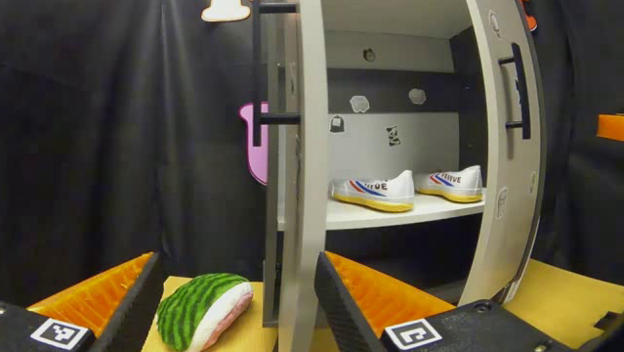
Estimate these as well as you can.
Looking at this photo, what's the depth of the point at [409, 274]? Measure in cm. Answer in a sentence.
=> Relative to the camera, the point at [409, 274] sits at a depth of 66.2cm.
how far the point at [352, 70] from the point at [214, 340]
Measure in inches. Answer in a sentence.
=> The point at [352, 70] and the point at [214, 340] are 29.4in apart.
